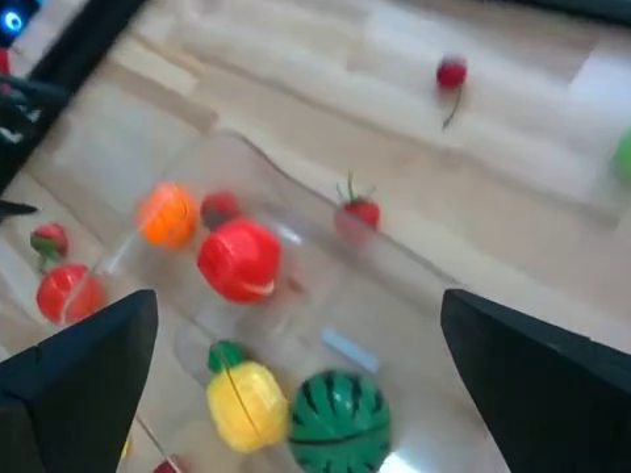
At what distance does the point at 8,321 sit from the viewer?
1.307 feet

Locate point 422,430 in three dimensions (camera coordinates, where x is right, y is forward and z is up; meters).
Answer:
(0.066, 0.273, -0.120)

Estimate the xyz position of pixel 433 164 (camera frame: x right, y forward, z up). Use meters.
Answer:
(0.086, 0.328, 0.053)

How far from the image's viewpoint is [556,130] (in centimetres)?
31.1

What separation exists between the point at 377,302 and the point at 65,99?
42.9cm

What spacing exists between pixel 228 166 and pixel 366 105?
0.428ft

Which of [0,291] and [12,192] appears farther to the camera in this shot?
[12,192]

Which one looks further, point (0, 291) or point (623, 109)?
point (0, 291)

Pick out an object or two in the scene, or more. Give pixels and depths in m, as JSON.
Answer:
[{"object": "striped green ball", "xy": [339, 414], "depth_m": 0.242}]

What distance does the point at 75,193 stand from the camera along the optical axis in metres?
0.43

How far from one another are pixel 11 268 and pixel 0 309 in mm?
43

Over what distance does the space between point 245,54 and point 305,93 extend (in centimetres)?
9.0

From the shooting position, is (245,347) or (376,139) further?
(376,139)

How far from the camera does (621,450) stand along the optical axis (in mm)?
66

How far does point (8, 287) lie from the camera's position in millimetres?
413

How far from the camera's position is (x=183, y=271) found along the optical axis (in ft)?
1.18

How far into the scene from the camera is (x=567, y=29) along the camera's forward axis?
13.07 inches

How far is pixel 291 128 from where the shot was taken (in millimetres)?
375
